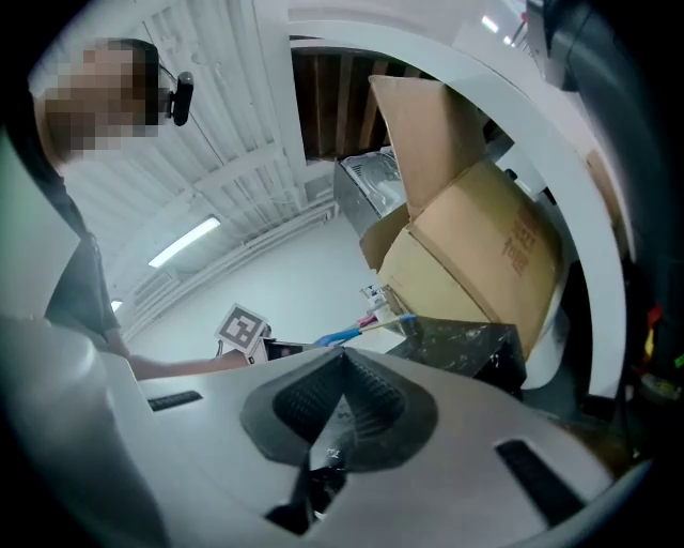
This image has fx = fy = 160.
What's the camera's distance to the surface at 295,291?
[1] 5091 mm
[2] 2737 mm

[2]

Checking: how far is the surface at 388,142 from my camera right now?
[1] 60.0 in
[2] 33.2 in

[1]

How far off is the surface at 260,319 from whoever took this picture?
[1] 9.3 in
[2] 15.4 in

[1]

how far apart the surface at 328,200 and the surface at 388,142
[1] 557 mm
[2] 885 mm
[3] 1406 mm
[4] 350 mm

[3]

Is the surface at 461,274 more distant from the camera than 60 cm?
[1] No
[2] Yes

[1]

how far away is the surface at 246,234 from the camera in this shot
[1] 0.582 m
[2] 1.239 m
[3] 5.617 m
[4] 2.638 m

[4]

